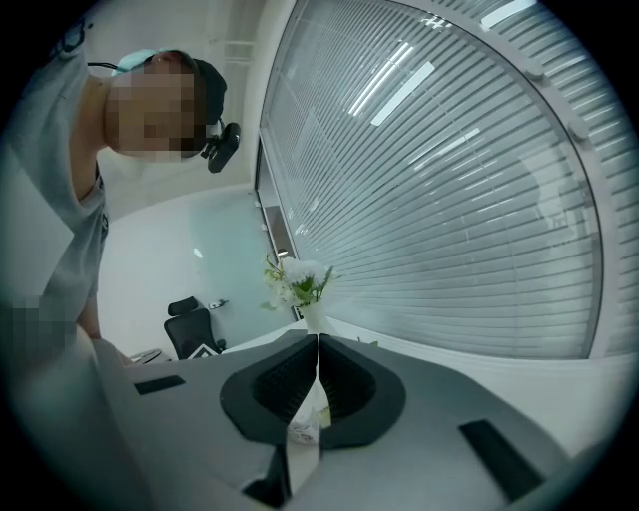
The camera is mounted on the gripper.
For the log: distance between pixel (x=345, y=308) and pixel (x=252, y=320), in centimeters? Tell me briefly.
The real-world distance between pixel (x=345, y=308) and pixel (x=252, y=320) is approximately 138.6 centimeters.

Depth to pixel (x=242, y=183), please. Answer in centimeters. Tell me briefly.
The camera is separated from pixel (x=242, y=183) by 189.9 centimeters.

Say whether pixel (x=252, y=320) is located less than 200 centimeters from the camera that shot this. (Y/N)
Y.

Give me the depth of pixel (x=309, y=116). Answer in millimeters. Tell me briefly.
The camera is separated from pixel (x=309, y=116) by 517 millimeters.

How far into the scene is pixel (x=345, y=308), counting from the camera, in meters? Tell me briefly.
Seen from the camera, pixel (x=345, y=308) lies at a depth of 0.653 meters.

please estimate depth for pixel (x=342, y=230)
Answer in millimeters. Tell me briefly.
In this image, the depth of pixel (x=342, y=230) is roughly 543 millimeters.

